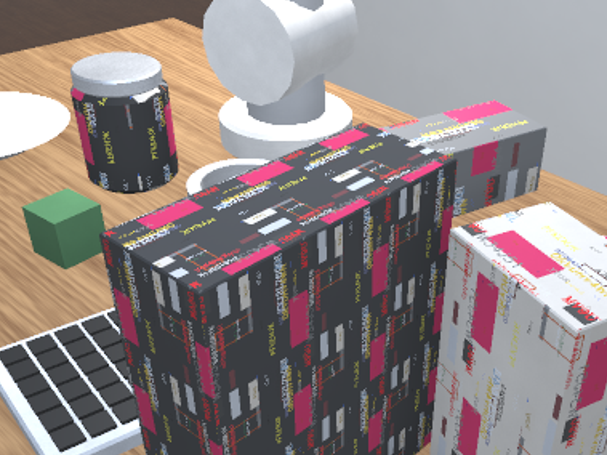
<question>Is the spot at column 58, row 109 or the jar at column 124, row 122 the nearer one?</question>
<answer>The jar at column 124, row 122</answer>
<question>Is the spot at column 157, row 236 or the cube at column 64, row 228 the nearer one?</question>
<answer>The spot at column 157, row 236</answer>
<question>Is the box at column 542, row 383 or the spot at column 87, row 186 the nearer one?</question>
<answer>The box at column 542, row 383</answer>
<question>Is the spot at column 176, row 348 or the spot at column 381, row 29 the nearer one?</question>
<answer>The spot at column 176, row 348</answer>
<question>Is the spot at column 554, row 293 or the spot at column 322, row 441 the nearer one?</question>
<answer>The spot at column 554, row 293</answer>
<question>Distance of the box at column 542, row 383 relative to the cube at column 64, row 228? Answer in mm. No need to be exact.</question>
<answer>441 mm</answer>
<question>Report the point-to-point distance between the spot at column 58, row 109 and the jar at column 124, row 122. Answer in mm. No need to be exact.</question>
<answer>200 mm</answer>
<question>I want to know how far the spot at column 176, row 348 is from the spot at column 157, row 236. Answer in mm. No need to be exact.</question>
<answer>46 mm</answer>
